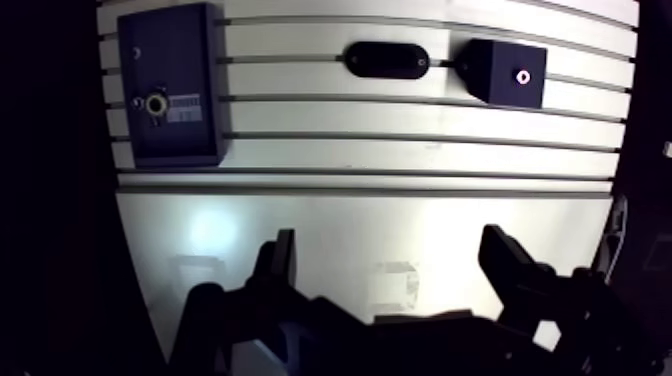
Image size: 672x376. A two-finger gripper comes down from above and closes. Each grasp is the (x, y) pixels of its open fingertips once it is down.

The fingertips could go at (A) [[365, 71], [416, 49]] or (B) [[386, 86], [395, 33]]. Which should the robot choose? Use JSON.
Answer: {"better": "B", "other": "too_narrow"}

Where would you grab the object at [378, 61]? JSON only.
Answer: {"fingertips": [[386, 85], [389, 34]]}

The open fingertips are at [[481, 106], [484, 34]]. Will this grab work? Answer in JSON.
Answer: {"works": true}

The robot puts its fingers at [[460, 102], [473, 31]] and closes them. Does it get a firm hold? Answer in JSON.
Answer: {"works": false, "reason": "slips"}

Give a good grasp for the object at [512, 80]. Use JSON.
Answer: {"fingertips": [[499, 108], [505, 36]]}

